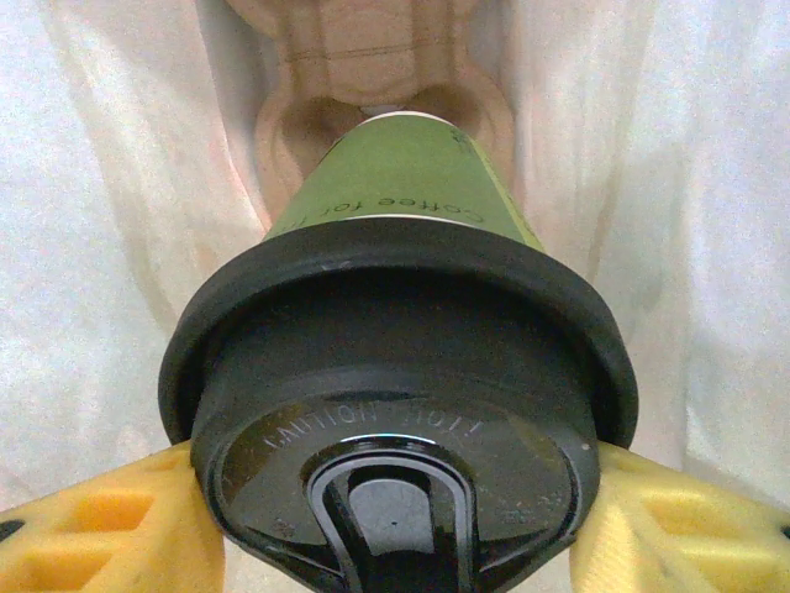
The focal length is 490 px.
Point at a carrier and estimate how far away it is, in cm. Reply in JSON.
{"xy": [359, 51], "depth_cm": 18.5}
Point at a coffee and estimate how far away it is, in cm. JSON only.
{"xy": [401, 199], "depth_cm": 8.6}
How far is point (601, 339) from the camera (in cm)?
7.4
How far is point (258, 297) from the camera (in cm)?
7.1
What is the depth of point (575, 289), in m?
0.07
